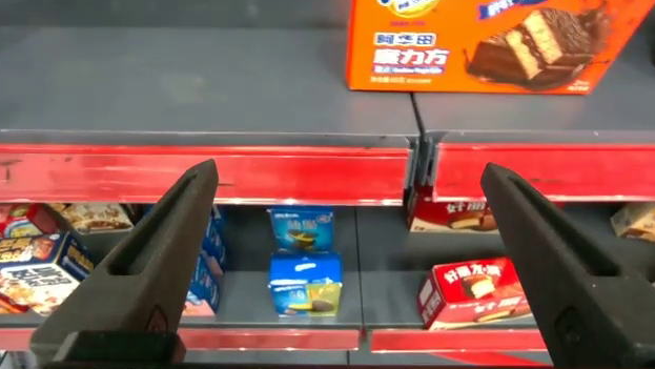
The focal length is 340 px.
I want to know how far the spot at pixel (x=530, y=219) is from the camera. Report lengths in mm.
95
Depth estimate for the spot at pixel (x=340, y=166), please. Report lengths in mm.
225
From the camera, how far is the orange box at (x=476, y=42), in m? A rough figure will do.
0.22
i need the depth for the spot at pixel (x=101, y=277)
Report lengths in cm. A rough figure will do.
7
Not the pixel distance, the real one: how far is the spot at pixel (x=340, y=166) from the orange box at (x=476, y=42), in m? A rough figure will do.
0.12
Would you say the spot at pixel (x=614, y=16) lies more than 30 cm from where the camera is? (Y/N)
N
